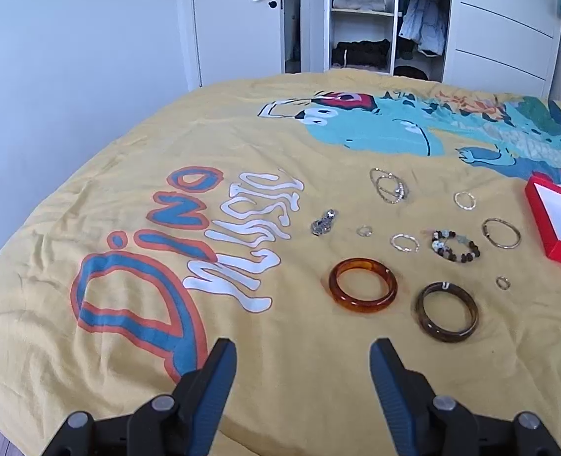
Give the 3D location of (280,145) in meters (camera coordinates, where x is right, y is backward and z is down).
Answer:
(-0.002, -0.601, -0.166)

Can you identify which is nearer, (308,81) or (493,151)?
(493,151)

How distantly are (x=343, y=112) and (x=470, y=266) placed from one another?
576 mm

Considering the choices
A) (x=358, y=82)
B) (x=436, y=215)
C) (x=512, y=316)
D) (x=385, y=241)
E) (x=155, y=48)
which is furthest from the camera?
(x=155, y=48)

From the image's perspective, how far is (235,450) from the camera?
17.6 centimetres

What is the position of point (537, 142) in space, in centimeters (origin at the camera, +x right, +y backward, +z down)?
(80.5, -68.9, -31.0)

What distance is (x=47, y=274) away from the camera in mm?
358

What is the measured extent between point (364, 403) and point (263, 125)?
636mm

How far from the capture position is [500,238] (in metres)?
0.378

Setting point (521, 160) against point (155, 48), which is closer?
point (521, 160)

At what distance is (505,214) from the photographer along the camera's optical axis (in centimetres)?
41.5

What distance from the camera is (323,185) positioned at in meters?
0.494

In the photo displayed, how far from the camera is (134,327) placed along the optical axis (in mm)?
277

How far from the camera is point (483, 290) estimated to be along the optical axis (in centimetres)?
30.1

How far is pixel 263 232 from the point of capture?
388 millimetres

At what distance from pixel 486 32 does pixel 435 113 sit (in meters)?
1.002

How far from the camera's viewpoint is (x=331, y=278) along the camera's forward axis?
32.3 centimetres

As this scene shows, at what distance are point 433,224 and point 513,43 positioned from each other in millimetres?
1638

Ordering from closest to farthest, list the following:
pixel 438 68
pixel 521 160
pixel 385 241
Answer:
pixel 385 241 → pixel 521 160 → pixel 438 68

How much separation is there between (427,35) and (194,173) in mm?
1520

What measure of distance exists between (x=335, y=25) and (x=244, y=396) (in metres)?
2.109

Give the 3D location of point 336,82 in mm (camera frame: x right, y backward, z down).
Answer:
(204, -1074, -571)

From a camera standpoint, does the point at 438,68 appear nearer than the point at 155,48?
Yes
